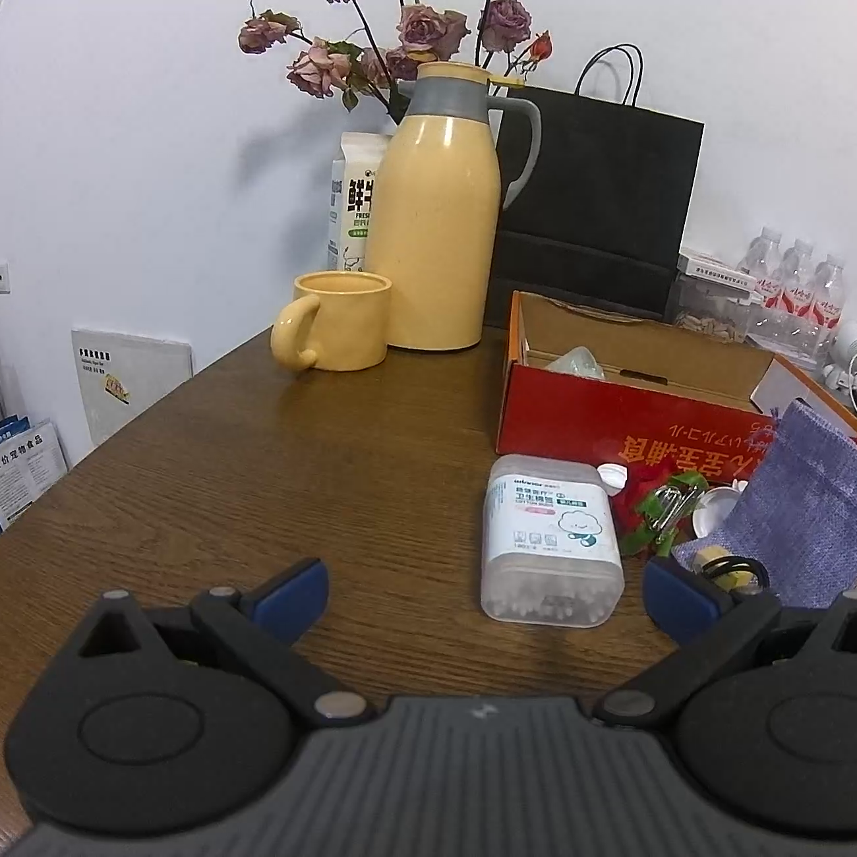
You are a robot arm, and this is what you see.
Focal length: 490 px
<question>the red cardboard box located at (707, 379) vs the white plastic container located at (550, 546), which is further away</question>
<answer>The red cardboard box</answer>
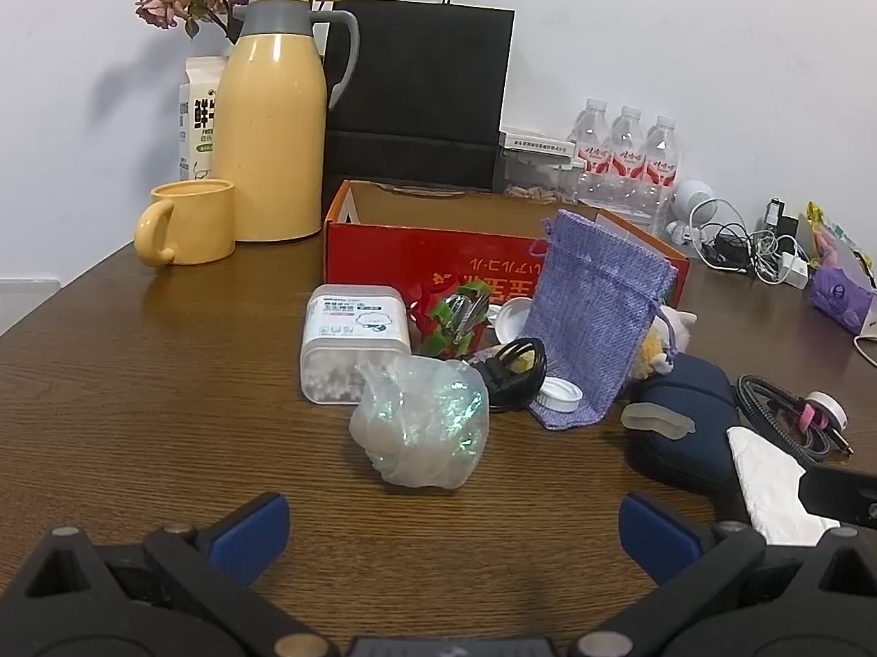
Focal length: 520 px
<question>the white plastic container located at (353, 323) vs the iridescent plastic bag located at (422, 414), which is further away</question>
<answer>The white plastic container</answer>
